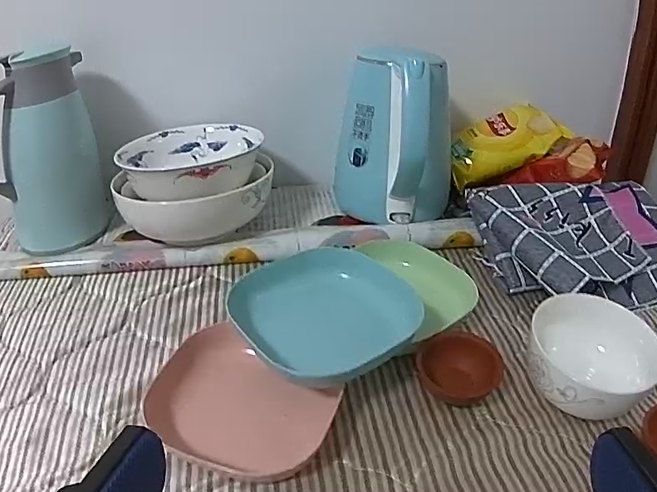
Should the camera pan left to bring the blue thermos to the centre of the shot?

Yes.

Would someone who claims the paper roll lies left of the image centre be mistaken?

No.

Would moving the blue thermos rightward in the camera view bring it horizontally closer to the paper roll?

Yes.

